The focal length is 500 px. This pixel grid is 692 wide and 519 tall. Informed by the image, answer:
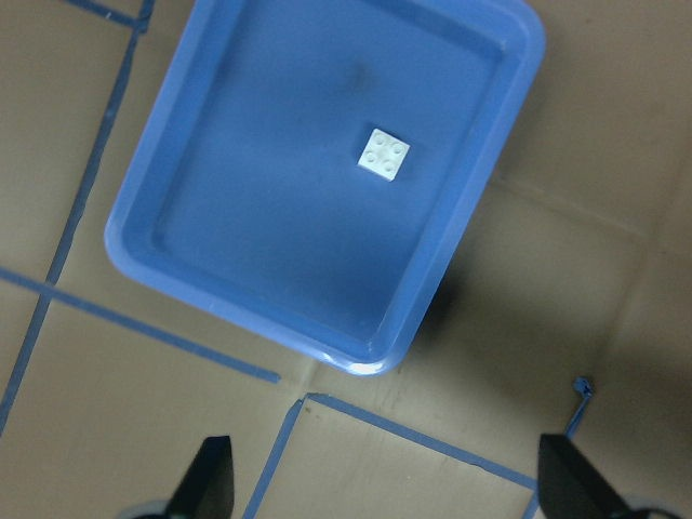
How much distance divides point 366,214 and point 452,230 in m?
0.08

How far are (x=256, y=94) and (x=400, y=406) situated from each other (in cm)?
31.1

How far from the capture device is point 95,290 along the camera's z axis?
46.4 cm

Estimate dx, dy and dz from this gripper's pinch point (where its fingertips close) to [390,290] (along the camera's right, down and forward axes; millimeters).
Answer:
(25, -30, 293)

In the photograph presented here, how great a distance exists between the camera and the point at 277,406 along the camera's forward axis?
47.1cm

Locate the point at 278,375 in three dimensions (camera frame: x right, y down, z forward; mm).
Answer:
(-67, 109, 467)

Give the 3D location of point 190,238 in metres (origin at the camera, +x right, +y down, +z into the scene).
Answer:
(-0.144, -0.018, 0.451)

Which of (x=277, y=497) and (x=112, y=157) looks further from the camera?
(x=277, y=497)

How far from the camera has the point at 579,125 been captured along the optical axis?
1.423 ft

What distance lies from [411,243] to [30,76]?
1.217 feet

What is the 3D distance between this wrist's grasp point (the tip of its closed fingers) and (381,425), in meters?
0.32

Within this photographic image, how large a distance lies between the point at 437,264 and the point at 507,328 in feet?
0.29

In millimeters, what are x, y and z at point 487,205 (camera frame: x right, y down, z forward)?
(121, -47, 443)

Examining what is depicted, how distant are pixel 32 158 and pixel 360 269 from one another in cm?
31.4

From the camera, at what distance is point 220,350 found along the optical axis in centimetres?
46.7

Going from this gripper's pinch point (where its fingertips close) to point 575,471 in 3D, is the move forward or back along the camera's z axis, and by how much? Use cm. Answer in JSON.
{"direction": "back", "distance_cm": 3.8}

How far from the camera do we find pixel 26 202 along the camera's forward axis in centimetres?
45.7

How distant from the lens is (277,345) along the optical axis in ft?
1.52

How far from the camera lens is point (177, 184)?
43.2 cm

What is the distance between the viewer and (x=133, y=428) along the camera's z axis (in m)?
0.48

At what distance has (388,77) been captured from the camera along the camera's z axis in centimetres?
43.3

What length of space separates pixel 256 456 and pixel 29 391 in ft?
0.74

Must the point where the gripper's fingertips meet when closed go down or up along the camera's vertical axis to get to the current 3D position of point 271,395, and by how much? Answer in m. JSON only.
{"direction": "down", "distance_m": 0.070}

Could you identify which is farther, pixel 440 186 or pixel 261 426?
pixel 261 426

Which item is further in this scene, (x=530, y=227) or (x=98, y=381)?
(x=98, y=381)
